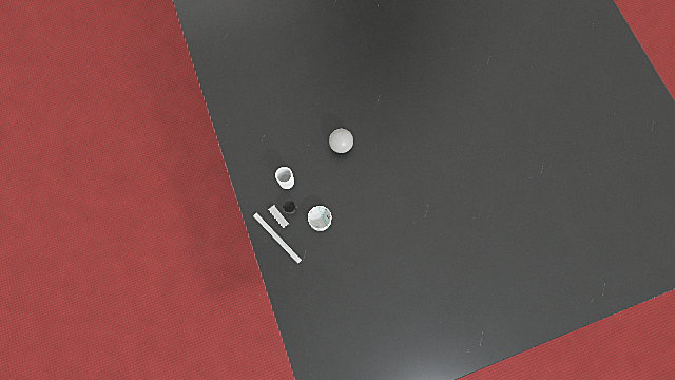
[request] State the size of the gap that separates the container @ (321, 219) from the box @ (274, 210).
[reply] about 4.5 centimeters
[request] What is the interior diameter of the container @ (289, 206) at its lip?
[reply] about 2.8 centimeters
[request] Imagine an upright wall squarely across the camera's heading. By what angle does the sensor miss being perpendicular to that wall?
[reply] about 14°
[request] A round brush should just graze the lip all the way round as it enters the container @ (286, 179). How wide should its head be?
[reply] about 3.2 centimeters
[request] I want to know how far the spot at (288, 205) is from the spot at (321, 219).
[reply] about 8.2 centimeters
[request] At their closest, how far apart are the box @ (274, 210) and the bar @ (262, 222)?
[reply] about 1.9 centimeters
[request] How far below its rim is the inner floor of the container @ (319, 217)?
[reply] about 2.7 centimeters
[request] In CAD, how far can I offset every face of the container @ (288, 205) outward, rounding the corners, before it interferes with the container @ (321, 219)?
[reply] about 3.2 centimeters
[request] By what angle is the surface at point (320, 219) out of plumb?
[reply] about 90°
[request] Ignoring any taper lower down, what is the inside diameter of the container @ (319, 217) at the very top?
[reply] about 5.0 centimeters
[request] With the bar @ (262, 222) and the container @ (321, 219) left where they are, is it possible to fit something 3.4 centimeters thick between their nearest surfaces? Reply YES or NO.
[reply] YES
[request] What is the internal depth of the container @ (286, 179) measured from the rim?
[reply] about 4.8 centimeters
